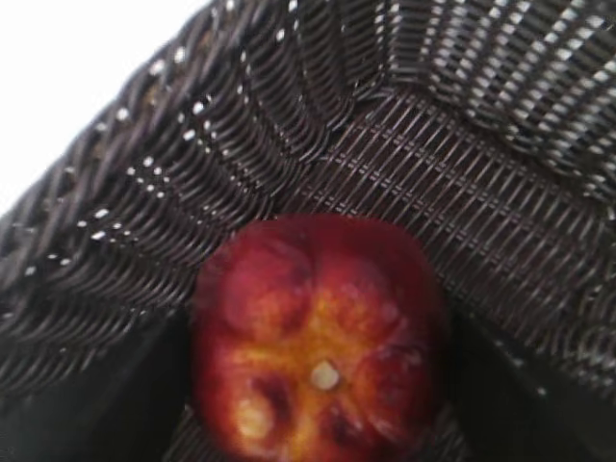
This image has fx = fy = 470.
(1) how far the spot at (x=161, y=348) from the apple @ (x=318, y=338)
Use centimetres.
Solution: Approximately 3.3 cm.
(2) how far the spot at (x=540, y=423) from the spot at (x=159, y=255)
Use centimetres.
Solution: Approximately 12.9 cm.
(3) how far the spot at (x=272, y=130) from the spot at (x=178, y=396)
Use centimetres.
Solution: Approximately 10.0 cm.
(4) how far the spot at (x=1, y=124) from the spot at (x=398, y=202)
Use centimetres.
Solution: Approximately 20.5 cm.
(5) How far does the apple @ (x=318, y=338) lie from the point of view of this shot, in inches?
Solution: I'd estimate 3.9 in.
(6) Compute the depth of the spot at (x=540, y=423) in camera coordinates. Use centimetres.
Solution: The camera is 7.6 cm from the spot at (x=540, y=423).
